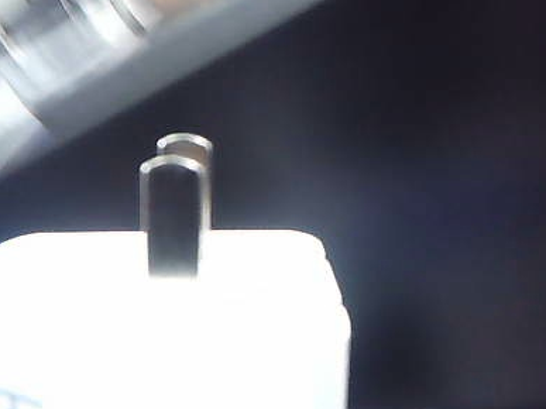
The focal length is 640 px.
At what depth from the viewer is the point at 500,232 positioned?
411 mm

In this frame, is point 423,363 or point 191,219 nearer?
point 191,219

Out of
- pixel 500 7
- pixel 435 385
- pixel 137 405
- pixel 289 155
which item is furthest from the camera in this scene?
pixel 435 385

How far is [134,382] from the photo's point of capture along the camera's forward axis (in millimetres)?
70

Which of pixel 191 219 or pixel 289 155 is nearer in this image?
pixel 191 219

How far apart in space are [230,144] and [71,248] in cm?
32.4

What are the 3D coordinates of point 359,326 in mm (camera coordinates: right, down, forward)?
(64, 91, 480)

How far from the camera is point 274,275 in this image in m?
0.082

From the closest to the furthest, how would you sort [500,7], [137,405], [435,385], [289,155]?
[137,405] → [500,7] → [289,155] → [435,385]

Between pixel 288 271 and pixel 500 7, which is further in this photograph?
pixel 500 7

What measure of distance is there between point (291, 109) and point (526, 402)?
0.968ft

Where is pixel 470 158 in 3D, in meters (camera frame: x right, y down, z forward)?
(0.115, -0.027, 0.386)

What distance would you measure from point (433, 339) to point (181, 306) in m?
0.429

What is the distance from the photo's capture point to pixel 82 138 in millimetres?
418

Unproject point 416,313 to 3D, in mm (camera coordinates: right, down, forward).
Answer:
(102, 78, 462)

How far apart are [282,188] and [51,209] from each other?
173 millimetres

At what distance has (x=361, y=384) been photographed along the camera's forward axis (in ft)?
1.702

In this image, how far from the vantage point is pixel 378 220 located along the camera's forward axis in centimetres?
42.3

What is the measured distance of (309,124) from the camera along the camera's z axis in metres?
0.390

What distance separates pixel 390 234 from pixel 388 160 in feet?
0.189

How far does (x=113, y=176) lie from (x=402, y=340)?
0.793 feet

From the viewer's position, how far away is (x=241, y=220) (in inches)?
17.64

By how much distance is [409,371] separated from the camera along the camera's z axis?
0.499m
